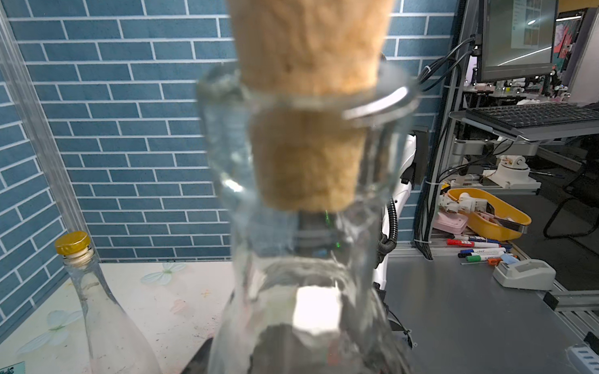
does the camera sit more than 18 inches from pixel x=543, y=300
(Y/N)
Y
When you look at this photo, can you tell me which of the two, pixel x=486, y=345 or pixel x=98, y=242, is positioned farther away from the camera that took it?
pixel x=98, y=242
Find the distance between pixel x=58, y=54 and the camera. Give it in inches. Number only.
24.2
Measured from the camera, is pixel x=424, y=303 farther than pixel x=190, y=200? (Y/N)
N
If I'm looking through this camera, how far away is pixel x=426, y=210 (inches)? Number only.
30.2
For the log: distance between pixel x=426, y=210 and pixel x=58, y=54 (inches)? Number only.
38.4
